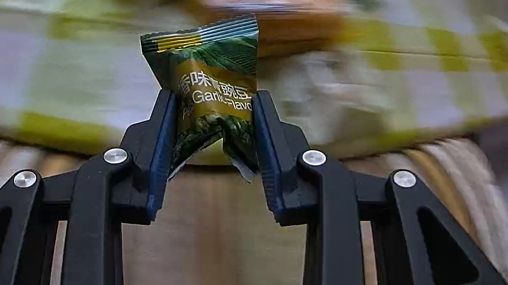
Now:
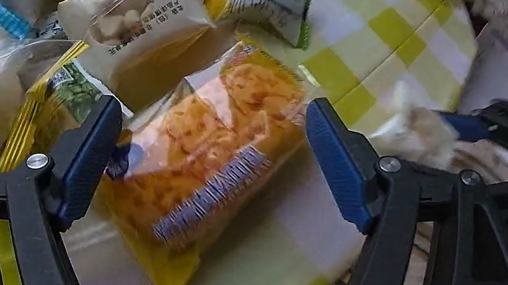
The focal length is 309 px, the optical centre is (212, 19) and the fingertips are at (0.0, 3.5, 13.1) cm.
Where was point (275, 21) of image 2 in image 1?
out of view
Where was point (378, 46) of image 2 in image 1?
[426, 43]
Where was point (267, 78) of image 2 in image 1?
out of view
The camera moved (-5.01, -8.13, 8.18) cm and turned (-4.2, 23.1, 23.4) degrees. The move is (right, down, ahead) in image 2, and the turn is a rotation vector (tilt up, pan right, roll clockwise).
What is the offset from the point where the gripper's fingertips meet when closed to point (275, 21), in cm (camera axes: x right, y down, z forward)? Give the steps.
Same point in image 1: out of view, so can't triangulate
Depth: about 20.4 cm
Right of the camera = (x - centre x) * depth / focal length = (275 - 212) * 20.4 / 309 = 4.2 cm
Down from the camera = (y - centre y) * depth / focal length = (21 - 19) * 20.4 / 309 = 0.1 cm
Offset = (right, down, depth) - fingertips = (4.2, 0.1, 20.4) - (0.0, 3.5, 13.1) = (4.2, -3.4, 7.3) cm
Between the fingers? no
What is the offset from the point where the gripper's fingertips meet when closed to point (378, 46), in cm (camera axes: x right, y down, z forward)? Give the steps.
Same point in image 1: (426, 43)
Lens distortion: too large to triangulate
Depth: about 22.9 cm
Right of the camera: about 13.8 cm
Down from the camera: about 2.2 cm
Offset = (right, down, depth) - fingertips = (13.8, 2.2, 22.9) - (0.0, 3.5, 13.1) = (13.8, -1.3, 9.8) cm
Between the fingers? no
